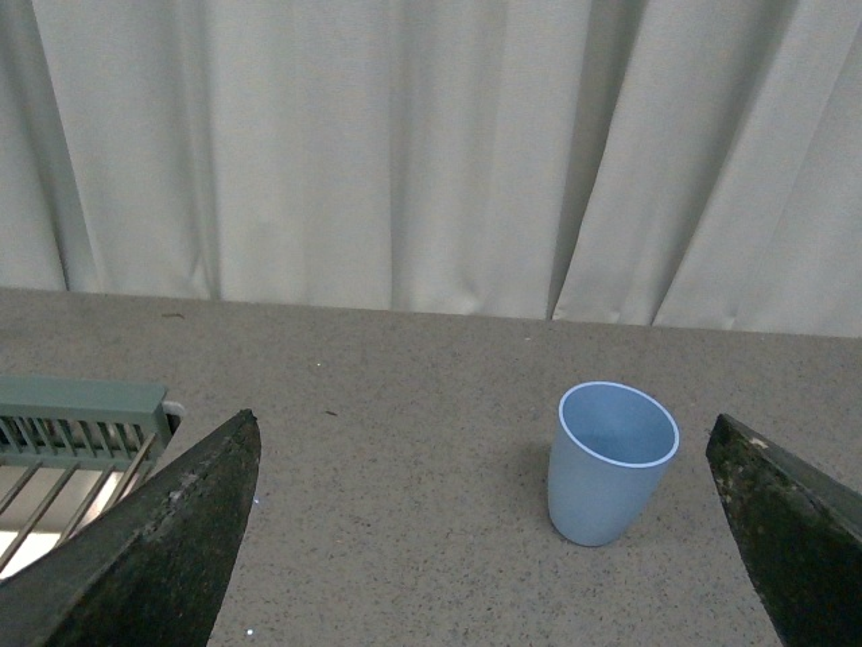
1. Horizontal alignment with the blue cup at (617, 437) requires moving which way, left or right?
I'd say right.
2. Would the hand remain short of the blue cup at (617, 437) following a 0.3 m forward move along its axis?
no
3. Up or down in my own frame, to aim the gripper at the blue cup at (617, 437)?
Go down.
